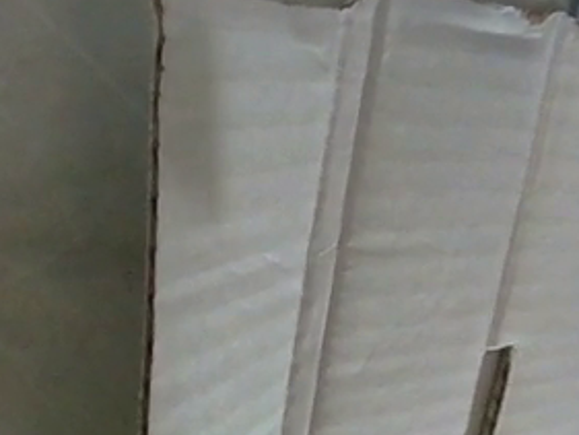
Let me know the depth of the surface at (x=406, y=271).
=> 10.6 centimeters
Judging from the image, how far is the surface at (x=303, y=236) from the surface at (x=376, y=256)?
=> 1.2 centimeters
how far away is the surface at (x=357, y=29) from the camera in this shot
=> 9.2 centimeters
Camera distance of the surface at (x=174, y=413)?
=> 8.9 centimeters
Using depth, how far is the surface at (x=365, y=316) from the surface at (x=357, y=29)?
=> 3.5 centimeters
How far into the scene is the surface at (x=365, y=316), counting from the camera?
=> 10.4 centimeters
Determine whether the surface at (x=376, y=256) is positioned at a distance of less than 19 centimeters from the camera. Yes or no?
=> yes
